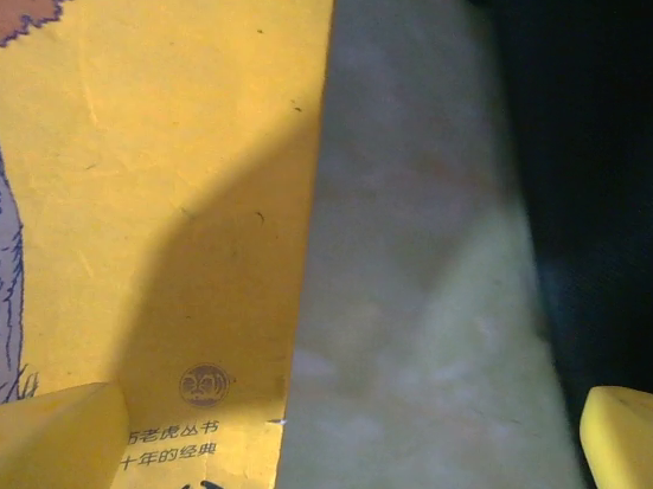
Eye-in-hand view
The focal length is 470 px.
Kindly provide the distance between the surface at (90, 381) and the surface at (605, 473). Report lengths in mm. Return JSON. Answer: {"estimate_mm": 102}
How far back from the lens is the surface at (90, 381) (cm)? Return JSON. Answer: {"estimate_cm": 10.0}
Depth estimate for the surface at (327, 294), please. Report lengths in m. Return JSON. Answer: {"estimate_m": 0.123}
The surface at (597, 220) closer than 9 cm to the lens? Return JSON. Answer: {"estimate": false}
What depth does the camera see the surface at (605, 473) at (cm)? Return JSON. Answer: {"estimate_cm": 8.2}
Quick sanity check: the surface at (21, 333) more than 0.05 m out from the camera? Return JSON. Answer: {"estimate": true}
